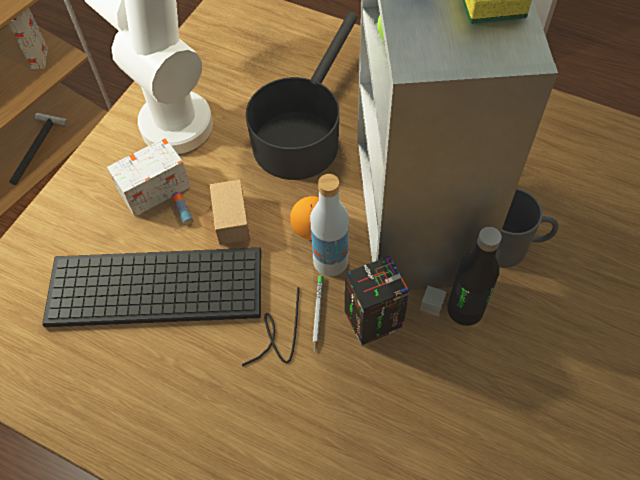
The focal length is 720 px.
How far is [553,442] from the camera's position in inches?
41.96

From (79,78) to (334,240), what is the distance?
1779 millimetres

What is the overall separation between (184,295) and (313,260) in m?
0.224

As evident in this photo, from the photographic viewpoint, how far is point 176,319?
3.853 feet

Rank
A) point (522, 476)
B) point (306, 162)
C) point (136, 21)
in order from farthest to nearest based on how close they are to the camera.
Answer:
point (306, 162), point (136, 21), point (522, 476)

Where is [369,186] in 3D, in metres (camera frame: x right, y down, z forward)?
(0.090, -0.097, 1.298)

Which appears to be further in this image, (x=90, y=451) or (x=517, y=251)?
(x=517, y=251)

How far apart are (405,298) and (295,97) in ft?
1.652

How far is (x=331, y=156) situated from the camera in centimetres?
132.6

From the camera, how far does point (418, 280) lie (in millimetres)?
1176

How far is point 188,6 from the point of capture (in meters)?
2.737

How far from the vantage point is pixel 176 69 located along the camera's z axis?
1.211m

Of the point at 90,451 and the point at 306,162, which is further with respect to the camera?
the point at 306,162

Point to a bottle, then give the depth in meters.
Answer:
(475, 279), 1.043 meters

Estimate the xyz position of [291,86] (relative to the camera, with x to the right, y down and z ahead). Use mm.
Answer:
(-54, -289, 1349)

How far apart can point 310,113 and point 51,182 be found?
50.7 cm

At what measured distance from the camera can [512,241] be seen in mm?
1147

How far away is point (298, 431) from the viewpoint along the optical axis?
3.557 feet

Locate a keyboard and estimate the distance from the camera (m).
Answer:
[154,287], 1.199 m
